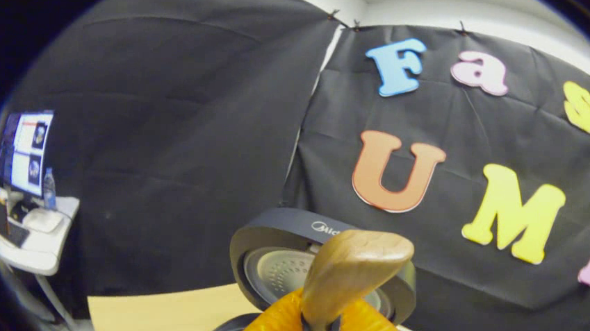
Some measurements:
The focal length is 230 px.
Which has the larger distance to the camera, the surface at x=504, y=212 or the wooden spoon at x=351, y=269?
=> The surface at x=504, y=212, it's more distant.
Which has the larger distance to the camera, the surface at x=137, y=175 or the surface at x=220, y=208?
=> The surface at x=220, y=208, it's more distant.
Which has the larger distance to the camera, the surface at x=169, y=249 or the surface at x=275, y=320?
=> The surface at x=169, y=249, it's more distant.
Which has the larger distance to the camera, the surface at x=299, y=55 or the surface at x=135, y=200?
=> The surface at x=299, y=55, it's more distant.
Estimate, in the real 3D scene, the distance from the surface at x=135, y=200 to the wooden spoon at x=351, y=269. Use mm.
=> Close to 829 millimeters.
